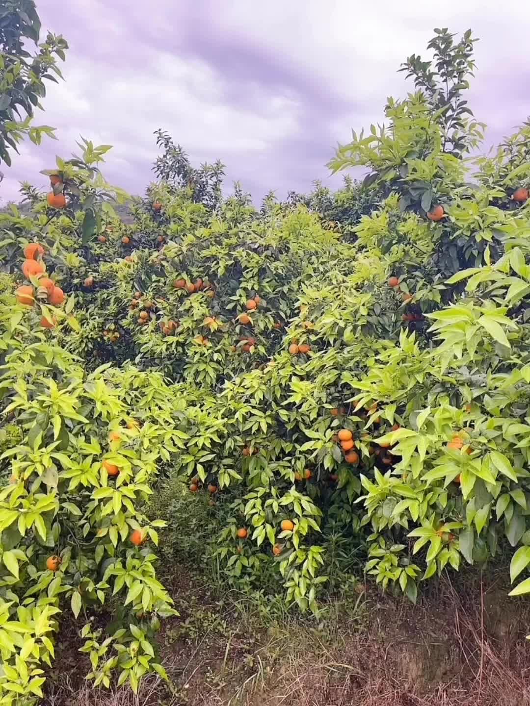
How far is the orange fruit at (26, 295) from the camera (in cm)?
166.1
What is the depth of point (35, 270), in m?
1.680
